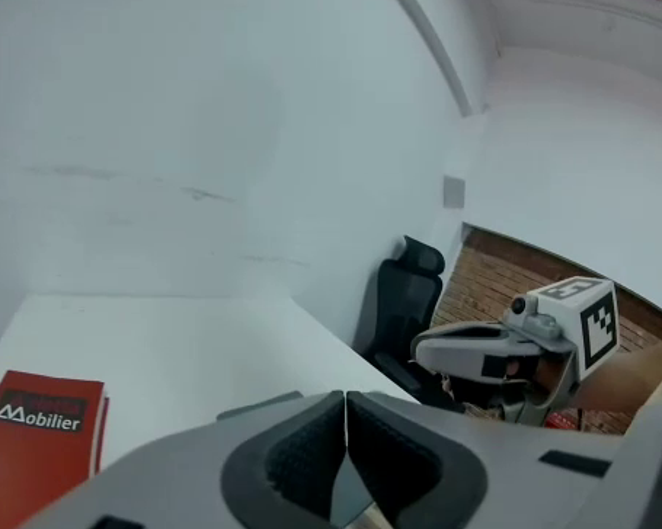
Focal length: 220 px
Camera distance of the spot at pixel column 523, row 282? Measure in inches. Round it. I'd say 47 inches.
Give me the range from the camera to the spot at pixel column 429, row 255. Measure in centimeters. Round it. Maybe 119 centimeters.
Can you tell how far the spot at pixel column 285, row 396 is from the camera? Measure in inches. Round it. 14 inches or so.
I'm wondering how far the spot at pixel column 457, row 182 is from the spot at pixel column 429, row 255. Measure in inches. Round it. Around 21 inches, point to point.
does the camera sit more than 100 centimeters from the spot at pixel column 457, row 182 Yes
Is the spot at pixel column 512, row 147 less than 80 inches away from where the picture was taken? Yes
